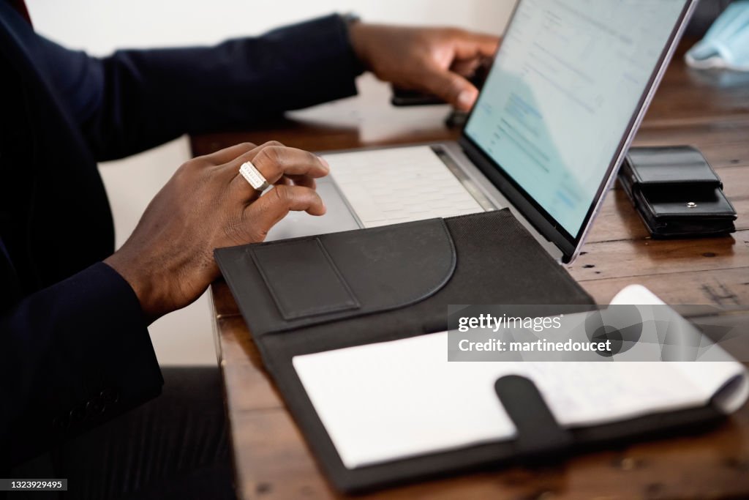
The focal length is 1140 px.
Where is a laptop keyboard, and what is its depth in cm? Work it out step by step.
Pixel: (400, 185)
Edges: (331, 172), (482, 208)
Size in the image = √((482 − 331)² + (208 − 172)²) = 155 px
True size ≈ 12.0 cm
Depth = focal length × true size ÷ size in the image = 1140 × 12.0 ÷ 155 = 88.3 cm
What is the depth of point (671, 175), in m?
0.833
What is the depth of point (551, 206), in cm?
79.3
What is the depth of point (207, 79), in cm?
105.3
